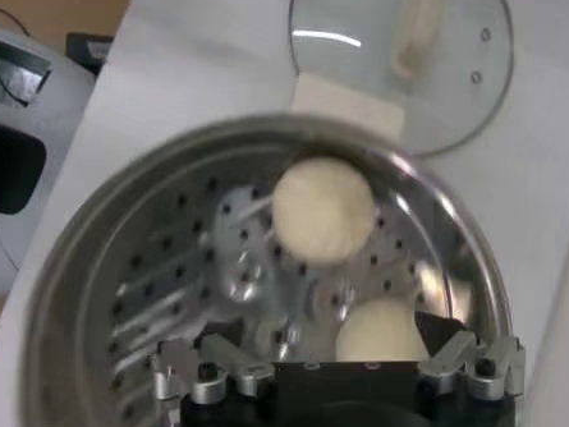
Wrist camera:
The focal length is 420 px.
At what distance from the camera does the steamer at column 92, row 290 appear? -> Approx. 30.5 centimeters.
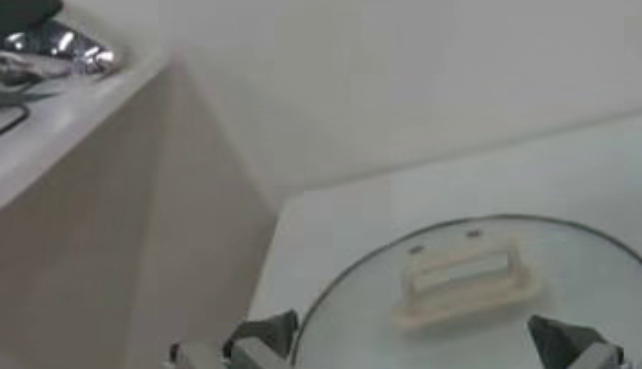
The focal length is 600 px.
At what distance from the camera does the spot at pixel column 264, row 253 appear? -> Approx. 78.9 centimeters.
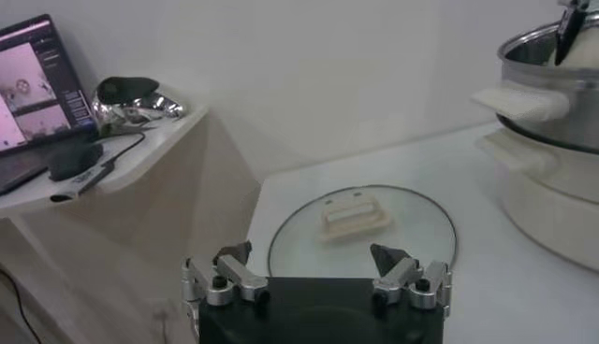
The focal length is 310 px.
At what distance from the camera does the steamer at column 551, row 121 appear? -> Approx. 29.0 centimeters.
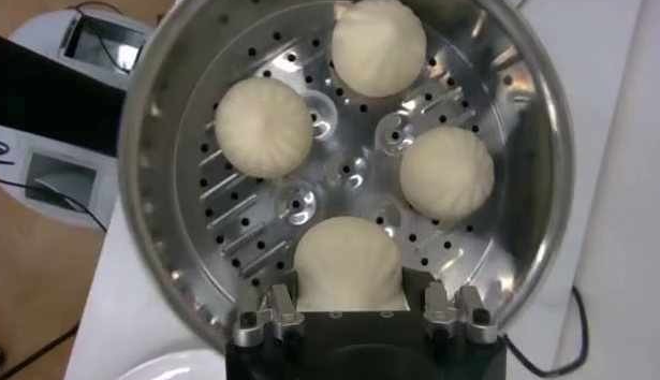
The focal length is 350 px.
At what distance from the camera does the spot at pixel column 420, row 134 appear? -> Approx. 29.7 centimeters.
